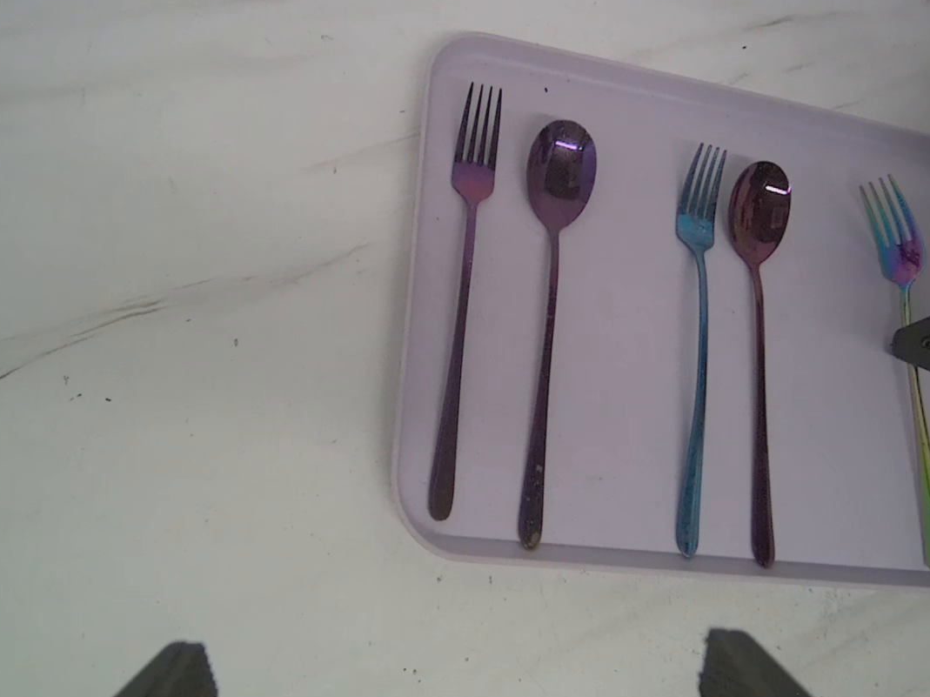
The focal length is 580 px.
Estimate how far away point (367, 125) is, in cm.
31.7
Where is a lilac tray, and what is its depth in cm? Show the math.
Position in the image: (622, 390)
Endpoints: (723, 573), (755, 95)
Size in the image = √((755 - 723)² + (573 - 95)²) = 479 px
Actual size ≈ 27.5 cm
Distance = focal length × actual size / size in the image = 580 × 27.5 / 479 = 33.3 cm
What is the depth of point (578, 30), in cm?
36.6
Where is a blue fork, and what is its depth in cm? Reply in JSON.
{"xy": [697, 202], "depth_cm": 34.4}
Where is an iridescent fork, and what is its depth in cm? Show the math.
Position in the image: (477, 140)
Endpoints: (441, 519), (481, 85)
Size in the image = √((481 - 441)² + (519 - 85)²) = 436 px
Actual size ≈ 22.3 cm
Distance = focal length × actual size / size in the image = 580 × 22.3 / 436 = 29.7 cm
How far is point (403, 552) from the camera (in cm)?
26.6
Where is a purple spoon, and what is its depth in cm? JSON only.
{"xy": [761, 198], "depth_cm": 33.4}
